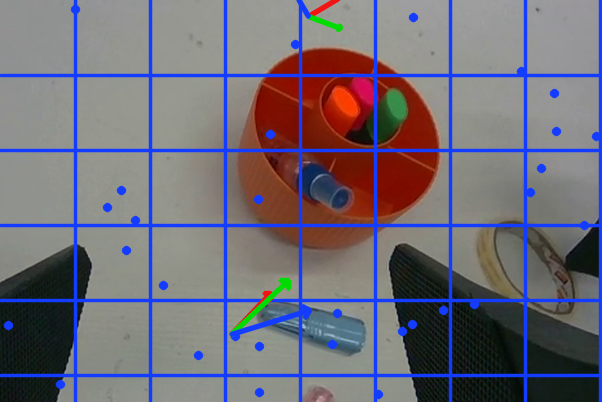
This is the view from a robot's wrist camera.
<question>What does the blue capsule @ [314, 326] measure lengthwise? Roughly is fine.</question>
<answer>Roughly 9 cm.</answer>
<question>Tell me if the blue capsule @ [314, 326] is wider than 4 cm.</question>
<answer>Nope.</answer>
